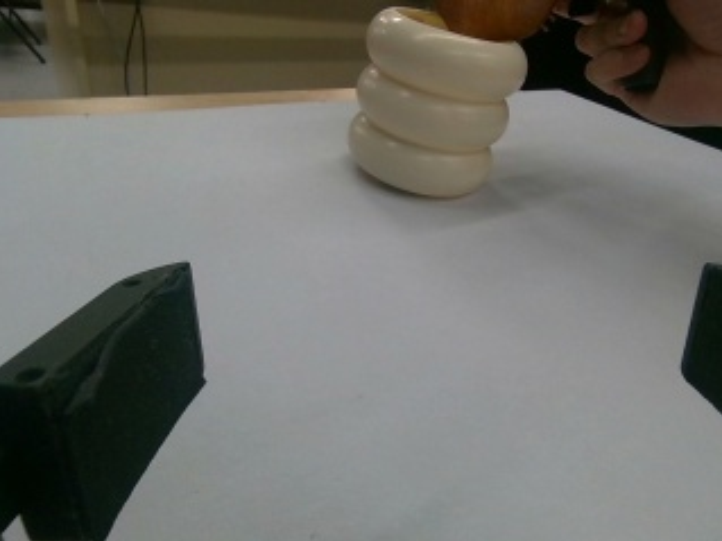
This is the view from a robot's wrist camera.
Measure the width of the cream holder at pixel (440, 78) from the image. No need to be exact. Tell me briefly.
It measures about 10 cm.
